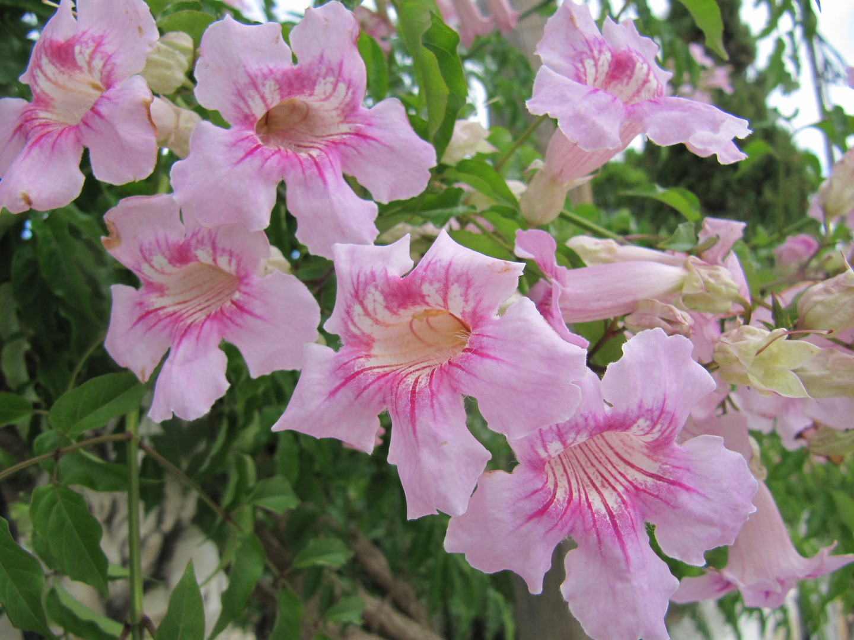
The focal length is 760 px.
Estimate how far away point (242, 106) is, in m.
0.173
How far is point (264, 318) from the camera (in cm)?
17.8
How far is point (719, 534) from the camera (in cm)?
16.5
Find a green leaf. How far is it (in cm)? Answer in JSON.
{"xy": [70, 534], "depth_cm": 21.0}
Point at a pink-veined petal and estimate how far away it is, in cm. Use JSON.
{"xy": [520, 373], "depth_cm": 14.9}
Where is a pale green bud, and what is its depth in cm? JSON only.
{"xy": [764, 360], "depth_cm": 17.5}
